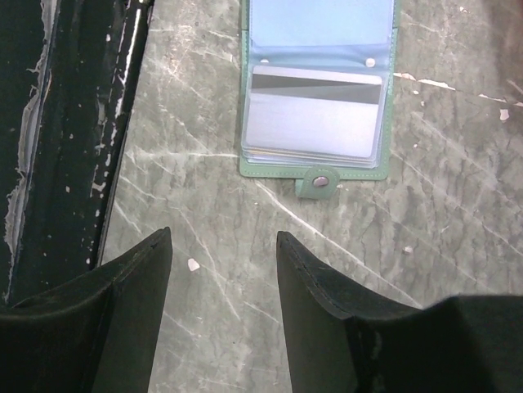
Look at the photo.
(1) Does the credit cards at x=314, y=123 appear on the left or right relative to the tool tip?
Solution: The credit cards at x=314, y=123? right.
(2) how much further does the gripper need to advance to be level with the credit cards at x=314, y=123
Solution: About 110 millimetres.
